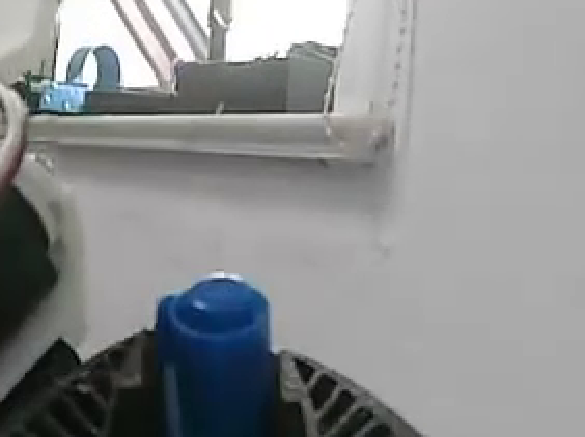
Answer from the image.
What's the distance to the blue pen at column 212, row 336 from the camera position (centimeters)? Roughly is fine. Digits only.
12
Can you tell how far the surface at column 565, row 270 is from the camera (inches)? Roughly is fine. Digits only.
19
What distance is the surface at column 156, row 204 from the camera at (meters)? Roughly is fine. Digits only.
0.78
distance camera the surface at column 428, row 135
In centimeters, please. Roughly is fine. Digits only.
56
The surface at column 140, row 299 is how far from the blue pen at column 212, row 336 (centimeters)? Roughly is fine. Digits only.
68
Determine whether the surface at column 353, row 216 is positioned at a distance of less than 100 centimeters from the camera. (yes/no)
yes
